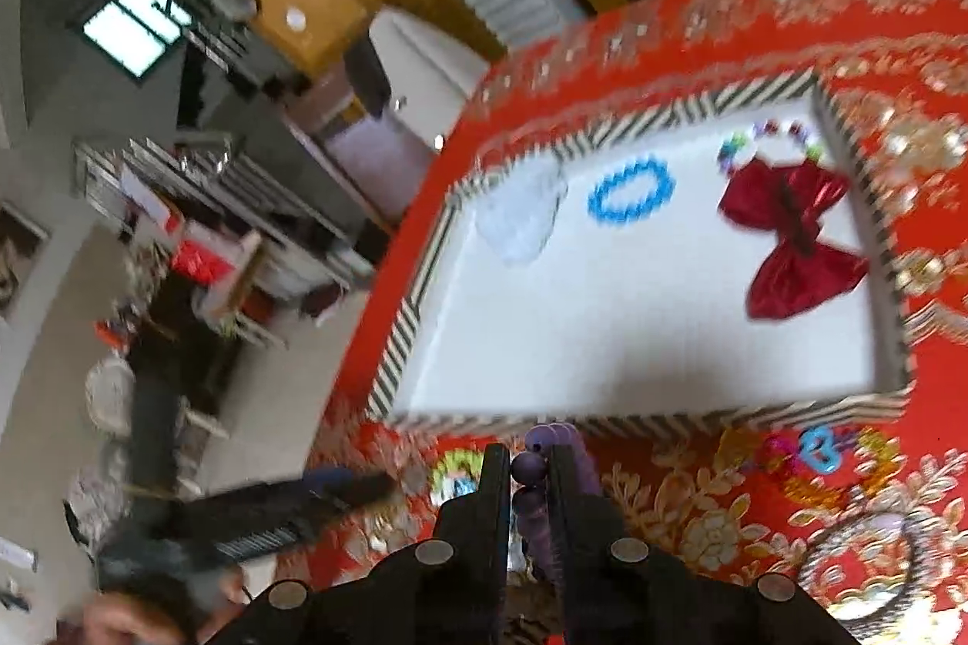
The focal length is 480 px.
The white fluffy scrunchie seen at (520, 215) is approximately 56 millimeters in width.
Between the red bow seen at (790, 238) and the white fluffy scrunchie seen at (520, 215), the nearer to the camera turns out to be the red bow.
